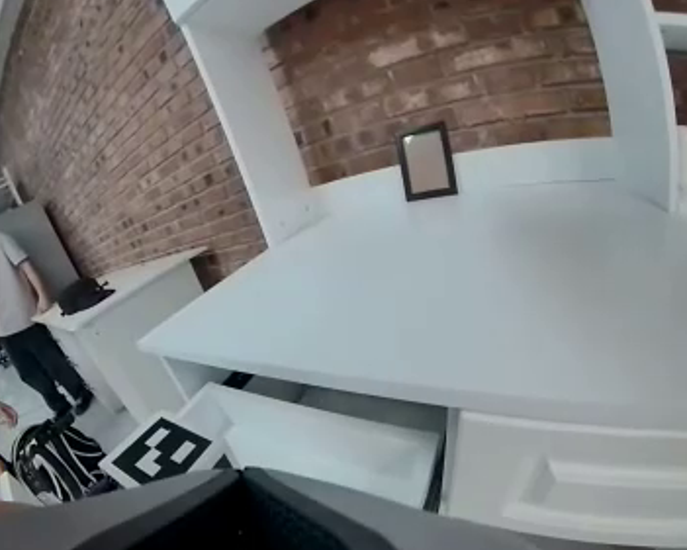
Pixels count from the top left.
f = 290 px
Query: Find the distance between the point at (67,257) and the camera. Round it. Reply in plain English.
Result: The camera is 64 inches from the point at (67,257).
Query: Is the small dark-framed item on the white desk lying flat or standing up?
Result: Standing up
Query: how far away is the open drawer at pixel (325,443) from the camera in this shot
Round it. Reply in plain English.
Result: Its depth is about 13 inches.
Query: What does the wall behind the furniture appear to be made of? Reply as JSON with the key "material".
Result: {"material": "brick"}
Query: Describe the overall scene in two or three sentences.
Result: A white desk with drawers and shelving above it fills most of the view, with a dark-framed item as the only thing on its top. On the left, a person stands beside another white surface that has a black hat-like item on it. A square black-and-white marker is visible near the gripper at the bottom.
